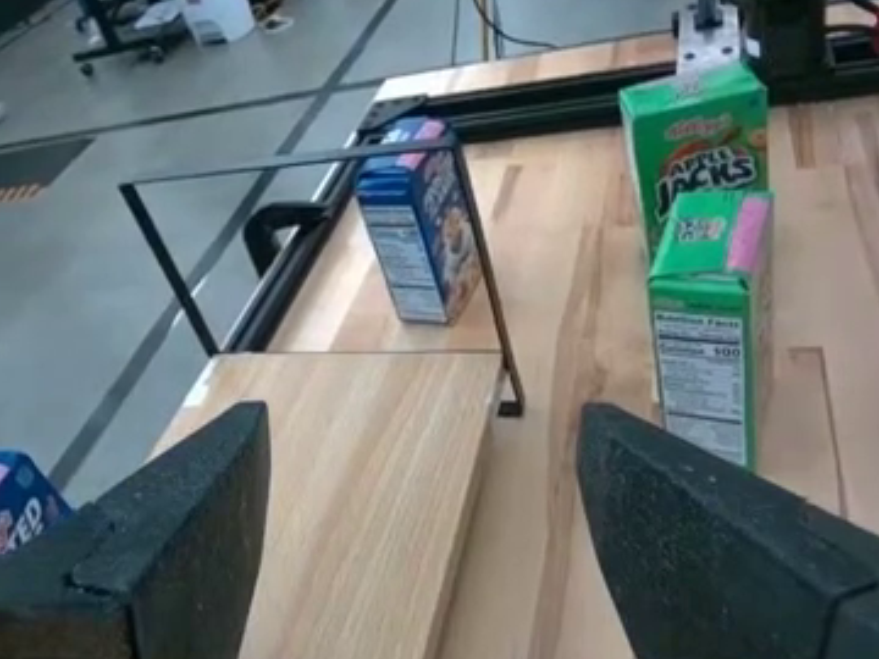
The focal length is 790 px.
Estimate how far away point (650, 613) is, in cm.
8.5
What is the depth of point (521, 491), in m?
0.418
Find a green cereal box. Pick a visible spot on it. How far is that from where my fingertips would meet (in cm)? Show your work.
Where the fingertips would meet: pixel (426, 436), depth ≈ 11.0 cm
Green cereal box: pixel (692, 111), depth ≈ 44.1 cm
Forward = object depth - fingertip depth = 44.1 - 11.0 = 33.1 cm
Right of the fingertips ≈ 18.0 cm
Down from the fingertips ≈ -12.4 cm
Total distance = sqrt(forward^2 + right^2 + down^2) = sqrt(33.1^2 + 18.0^2 + (-12.4)^2) = 39.7 cm
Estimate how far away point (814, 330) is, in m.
0.441
